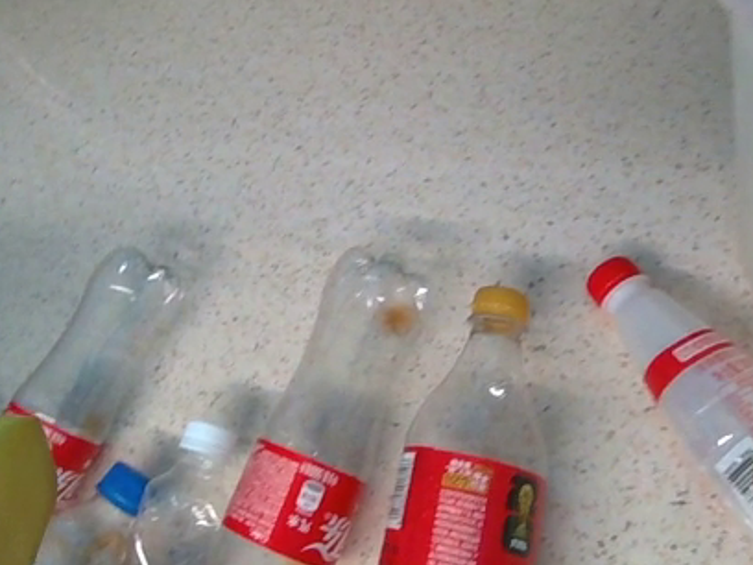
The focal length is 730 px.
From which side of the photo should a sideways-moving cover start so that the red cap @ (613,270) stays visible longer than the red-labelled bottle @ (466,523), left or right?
Left.
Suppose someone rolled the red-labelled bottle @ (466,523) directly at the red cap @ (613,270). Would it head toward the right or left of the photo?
Right.
